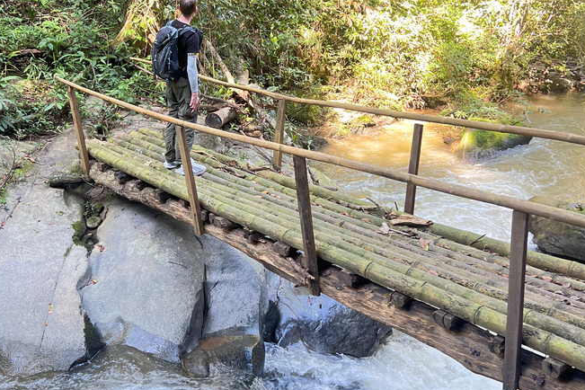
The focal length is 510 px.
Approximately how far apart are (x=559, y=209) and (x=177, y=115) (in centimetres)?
373

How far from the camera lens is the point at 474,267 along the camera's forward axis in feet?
12.1

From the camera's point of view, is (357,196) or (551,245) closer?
(551,245)

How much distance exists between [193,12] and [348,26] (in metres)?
8.51

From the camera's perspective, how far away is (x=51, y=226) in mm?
5466

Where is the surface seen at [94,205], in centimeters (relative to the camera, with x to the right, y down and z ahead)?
(-230, 12, 597)

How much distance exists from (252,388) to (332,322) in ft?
3.60

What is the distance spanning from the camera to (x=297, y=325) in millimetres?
5329

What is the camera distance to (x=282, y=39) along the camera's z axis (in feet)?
35.8

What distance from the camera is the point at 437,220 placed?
7346 millimetres

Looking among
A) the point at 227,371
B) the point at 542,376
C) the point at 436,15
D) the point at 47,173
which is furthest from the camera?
the point at 436,15

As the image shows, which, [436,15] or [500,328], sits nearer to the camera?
[500,328]

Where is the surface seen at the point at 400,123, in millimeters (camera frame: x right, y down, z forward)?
(2649, -1756, 12586)

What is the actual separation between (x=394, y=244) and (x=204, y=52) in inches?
234

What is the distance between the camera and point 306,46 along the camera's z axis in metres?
11.8

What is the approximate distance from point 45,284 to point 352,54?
9.36 meters

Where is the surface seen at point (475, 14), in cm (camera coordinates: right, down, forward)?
(507, -498, 1411)

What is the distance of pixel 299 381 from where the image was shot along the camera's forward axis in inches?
193

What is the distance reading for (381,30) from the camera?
1228 cm

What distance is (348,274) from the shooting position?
3.65 m

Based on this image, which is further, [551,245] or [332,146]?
[332,146]

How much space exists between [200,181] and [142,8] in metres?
4.28

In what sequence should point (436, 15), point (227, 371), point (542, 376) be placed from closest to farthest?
point (542, 376), point (227, 371), point (436, 15)
